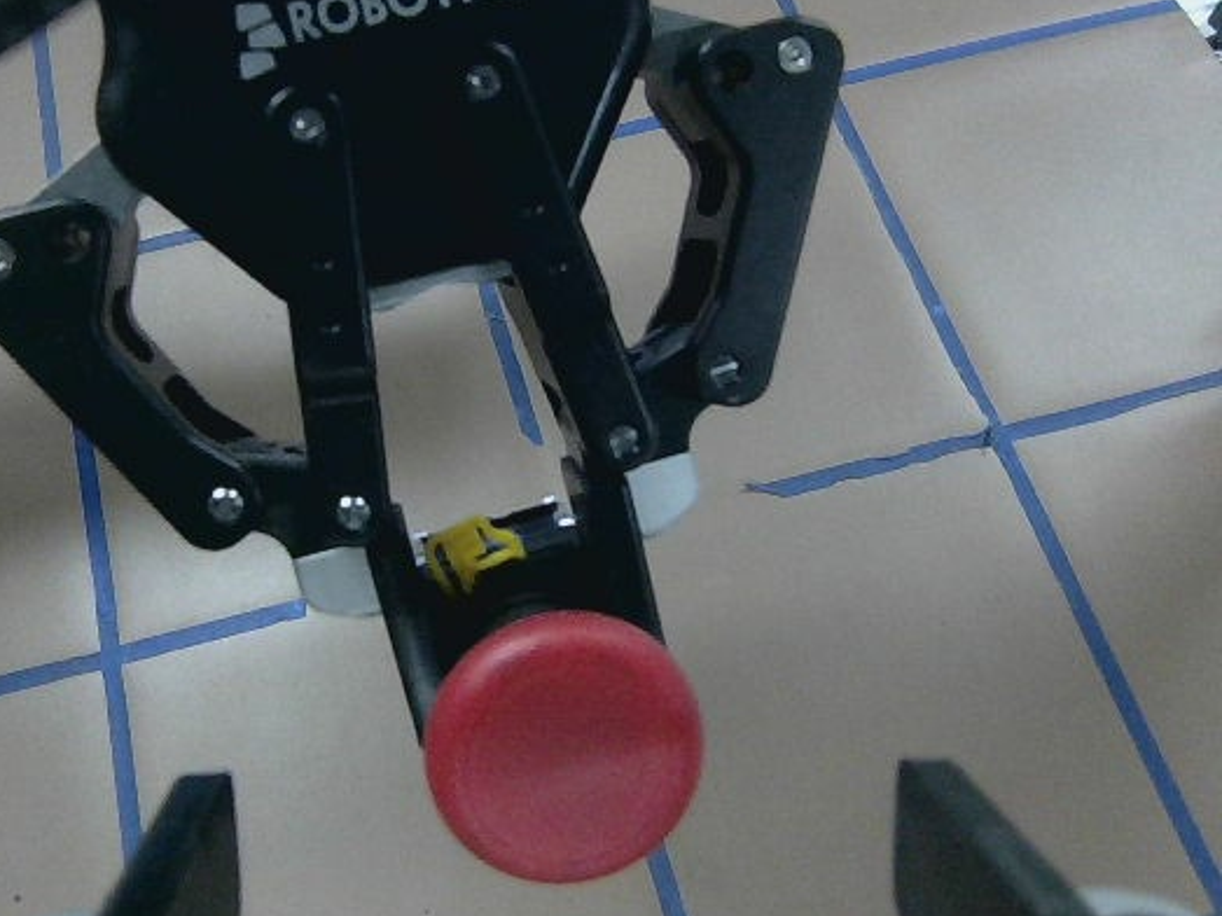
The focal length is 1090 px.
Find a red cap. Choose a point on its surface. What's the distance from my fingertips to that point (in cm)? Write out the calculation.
Where the fingertips would meet: pixel (559, 793), depth ≈ 16.0 cm
Red cap: pixel (564, 727), depth ≈ 15.0 cm
Ahead = object depth - fingertip depth = 15.0 - 16.0 = -1.0 cm
Right of the fingertips ≈ 0.0 cm
Down from the fingertips ≈ -1.3 cm
Total distance = sqrt(ahead^2 + right^2 + down^2) = sqrt((-1.0)^2 + 0.0^2 + (-1.3)^2) = 1.6 cm
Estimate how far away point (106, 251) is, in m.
0.160
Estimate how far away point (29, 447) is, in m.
0.603
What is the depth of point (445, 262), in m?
0.166
